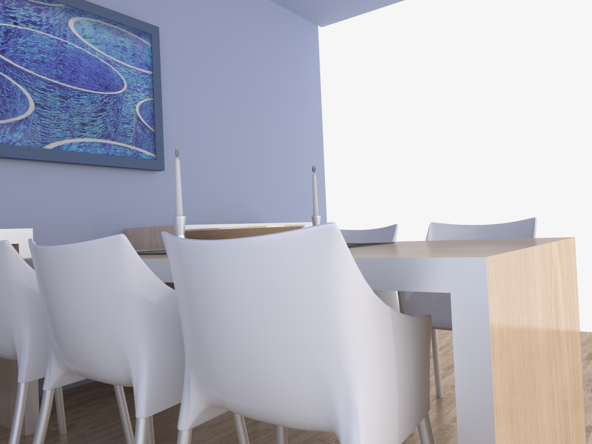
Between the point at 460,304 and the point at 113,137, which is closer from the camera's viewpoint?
the point at 460,304

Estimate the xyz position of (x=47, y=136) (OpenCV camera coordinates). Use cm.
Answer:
(-126, -43, 261)

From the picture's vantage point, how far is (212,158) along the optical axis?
11.9ft

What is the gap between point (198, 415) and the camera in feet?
3.62

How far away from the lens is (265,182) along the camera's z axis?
13.4 feet

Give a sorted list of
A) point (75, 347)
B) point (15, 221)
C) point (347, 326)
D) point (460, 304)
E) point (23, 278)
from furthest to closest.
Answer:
1. point (15, 221)
2. point (23, 278)
3. point (75, 347)
4. point (460, 304)
5. point (347, 326)

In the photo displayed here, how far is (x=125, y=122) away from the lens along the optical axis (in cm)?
299

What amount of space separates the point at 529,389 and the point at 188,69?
3014 mm

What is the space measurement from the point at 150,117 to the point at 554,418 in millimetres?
2643

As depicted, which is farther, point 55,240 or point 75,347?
point 55,240

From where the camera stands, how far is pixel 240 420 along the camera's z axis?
1.45 m

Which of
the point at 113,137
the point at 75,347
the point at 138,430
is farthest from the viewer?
the point at 113,137

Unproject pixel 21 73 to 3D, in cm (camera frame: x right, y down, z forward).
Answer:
(-135, -73, 252)

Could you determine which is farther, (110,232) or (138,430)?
(110,232)

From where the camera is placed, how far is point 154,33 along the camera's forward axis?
3.18m

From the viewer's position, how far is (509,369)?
39.8 inches

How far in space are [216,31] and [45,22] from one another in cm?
135

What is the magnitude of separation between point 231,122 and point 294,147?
2.57 feet

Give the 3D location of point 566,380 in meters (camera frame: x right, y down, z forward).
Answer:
(0.78, 0.46, 1.48)

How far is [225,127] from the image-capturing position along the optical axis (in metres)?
3.75

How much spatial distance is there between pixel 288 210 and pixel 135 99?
1669 millimetres

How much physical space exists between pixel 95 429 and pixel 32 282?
862mm

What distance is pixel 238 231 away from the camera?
68.3 inches
